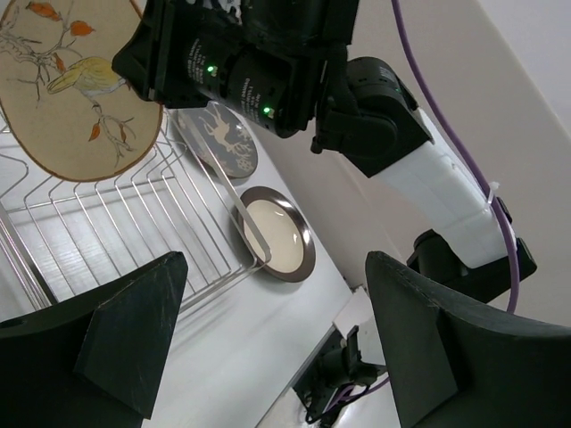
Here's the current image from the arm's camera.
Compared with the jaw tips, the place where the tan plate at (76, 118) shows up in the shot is higher.
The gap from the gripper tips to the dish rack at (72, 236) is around 41.6 centimetres.
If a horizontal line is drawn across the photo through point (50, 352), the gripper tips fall above it.
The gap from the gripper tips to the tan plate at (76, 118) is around 31.4 centimetres.
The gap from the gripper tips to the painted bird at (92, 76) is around 31.0 centimetres.
